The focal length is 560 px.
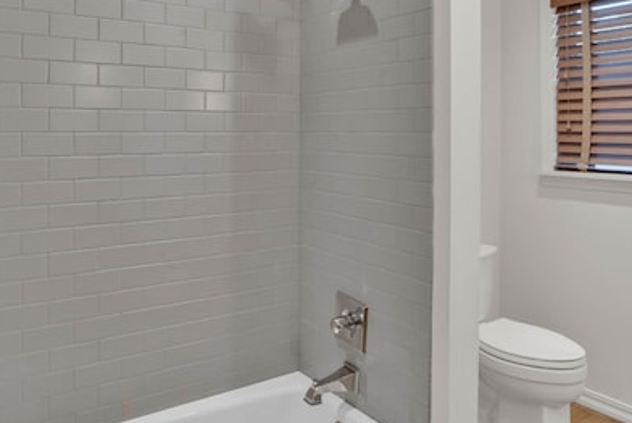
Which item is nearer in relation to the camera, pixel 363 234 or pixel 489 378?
pixel 363 234

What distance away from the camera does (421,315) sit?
1.73m

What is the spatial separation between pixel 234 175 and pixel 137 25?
60 cm

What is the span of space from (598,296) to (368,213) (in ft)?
5.44

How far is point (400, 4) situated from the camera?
175 centimetres

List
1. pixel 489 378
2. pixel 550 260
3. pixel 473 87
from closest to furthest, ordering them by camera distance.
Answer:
pixel 473 87
pixel 489 378
pixel 550 260

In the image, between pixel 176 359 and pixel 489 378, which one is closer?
pixel 176 359

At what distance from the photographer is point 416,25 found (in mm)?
1700

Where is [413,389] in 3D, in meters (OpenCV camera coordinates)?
(0.31, 0.56, 1.76)

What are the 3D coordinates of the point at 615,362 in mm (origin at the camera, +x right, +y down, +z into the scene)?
(1513, 762, 2822)

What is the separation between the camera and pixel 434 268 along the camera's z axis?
5.50ft

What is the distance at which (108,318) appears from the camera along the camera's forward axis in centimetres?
188

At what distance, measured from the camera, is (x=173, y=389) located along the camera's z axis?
2022 millimetres

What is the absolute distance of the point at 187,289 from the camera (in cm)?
203

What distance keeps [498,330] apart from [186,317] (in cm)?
149

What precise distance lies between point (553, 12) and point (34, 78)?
261 centimetres

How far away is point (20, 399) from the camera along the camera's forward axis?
1750 mm

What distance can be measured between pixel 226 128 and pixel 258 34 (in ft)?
1.24

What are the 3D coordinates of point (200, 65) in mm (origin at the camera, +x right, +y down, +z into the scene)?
(-405, -514, 1988)

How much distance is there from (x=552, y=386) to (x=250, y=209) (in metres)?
1.45

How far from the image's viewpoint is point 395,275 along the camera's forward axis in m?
1.82

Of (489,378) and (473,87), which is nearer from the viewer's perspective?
(473,87)

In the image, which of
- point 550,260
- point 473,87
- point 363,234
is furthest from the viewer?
point 550,260
